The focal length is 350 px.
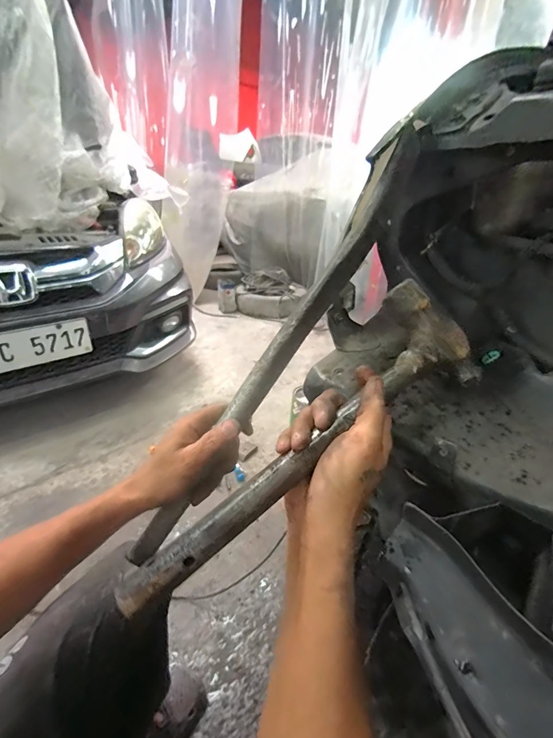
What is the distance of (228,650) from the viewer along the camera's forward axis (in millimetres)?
808

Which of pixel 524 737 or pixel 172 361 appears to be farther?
pixel 172 361

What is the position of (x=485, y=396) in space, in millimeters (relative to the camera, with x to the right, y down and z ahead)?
(218, 28, 363)

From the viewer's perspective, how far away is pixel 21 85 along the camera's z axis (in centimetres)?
116.2

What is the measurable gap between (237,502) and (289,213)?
278.2 centimetres

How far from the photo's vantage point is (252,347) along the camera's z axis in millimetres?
2255

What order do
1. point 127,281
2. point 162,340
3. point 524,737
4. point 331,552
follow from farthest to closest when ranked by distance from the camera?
point 162,340, point 127,281, point 331,552, point 524,737

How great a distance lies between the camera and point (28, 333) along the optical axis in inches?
46.45

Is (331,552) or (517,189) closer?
(331,552)

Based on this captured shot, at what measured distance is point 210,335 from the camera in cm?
231.4

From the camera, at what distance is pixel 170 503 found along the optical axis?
0.357 meters

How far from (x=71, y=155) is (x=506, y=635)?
79.37 inches

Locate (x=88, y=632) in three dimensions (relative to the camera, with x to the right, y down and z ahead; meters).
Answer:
(-0.231, 0.323, 0.427)

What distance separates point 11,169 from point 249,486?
1.559 metres

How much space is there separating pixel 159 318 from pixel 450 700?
5.238 ft

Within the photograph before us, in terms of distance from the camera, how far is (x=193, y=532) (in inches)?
9.74

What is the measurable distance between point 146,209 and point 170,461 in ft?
5.533

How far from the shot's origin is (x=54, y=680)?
15.68 inches

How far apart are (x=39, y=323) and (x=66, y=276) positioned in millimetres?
200

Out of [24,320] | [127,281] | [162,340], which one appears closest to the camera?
[24,320]

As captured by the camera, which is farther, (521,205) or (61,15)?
(61,15)

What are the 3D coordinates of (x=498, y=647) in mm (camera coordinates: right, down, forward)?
(112, 140, 176)

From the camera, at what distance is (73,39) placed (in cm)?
128.6
